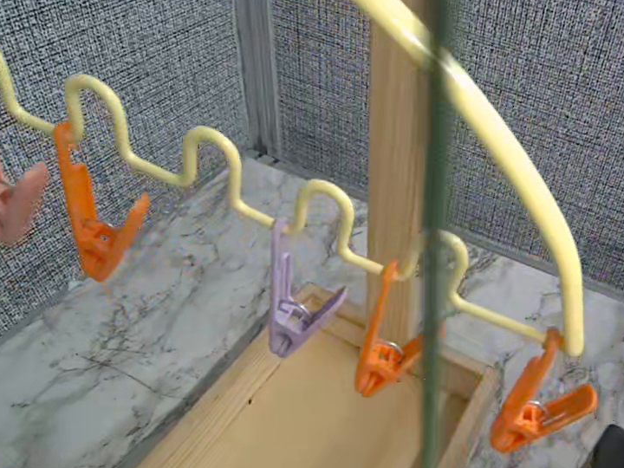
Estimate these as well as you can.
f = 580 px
The point at (x=100, y=74) lies at roughly 72.4 centimeters from the camera.
The straight-line distance between the point at (x=59, y=351) and the point at (x=100, y=74) is 29.4 centimeters.
The estimated depth of the point at (x=59, y=351) from the camera is 65.8 centimeters.
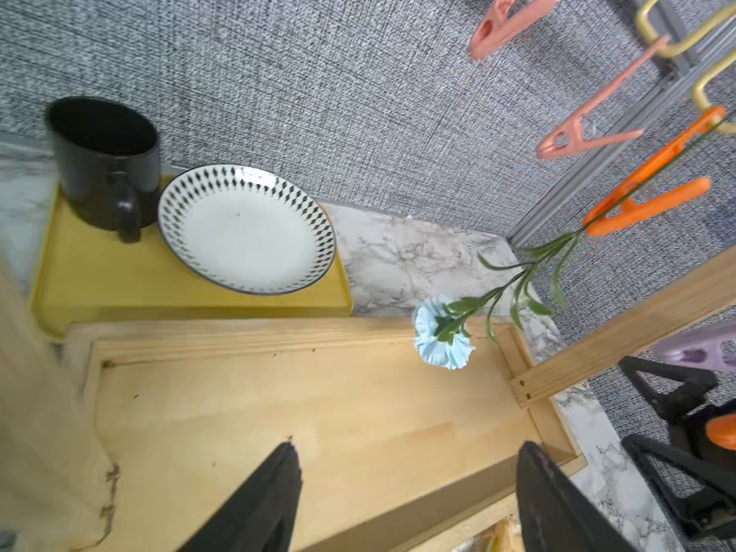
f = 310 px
The point at (x=548, y=347) lies at roughly 61.3 centimeters from the camera.
The straight-line distance between the point at (x=548, y=347) and the point at (x=467, y=43) is 54.6 centimeters.
The estimated depth of the point at (x=467, y=43) from the camera is 44.5 centimeters.
